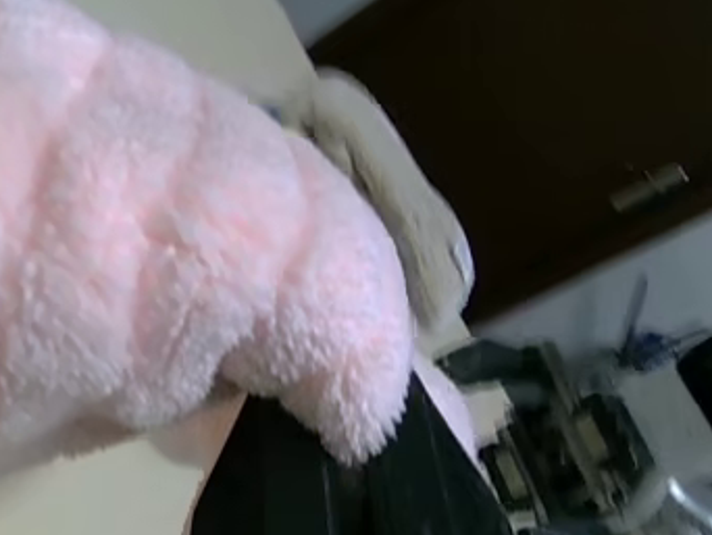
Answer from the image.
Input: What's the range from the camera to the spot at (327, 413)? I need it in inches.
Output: About 3.6 in.
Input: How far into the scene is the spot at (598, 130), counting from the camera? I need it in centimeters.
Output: Roughly 213.2 cm.
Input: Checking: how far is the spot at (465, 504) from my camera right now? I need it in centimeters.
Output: Estimated at 8.6 cm.
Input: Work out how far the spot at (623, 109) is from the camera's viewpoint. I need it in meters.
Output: The depth is 2.103 m.
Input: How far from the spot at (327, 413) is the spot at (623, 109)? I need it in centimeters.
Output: About 215.0 cm apart.
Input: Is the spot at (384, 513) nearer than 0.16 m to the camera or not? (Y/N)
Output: Y.
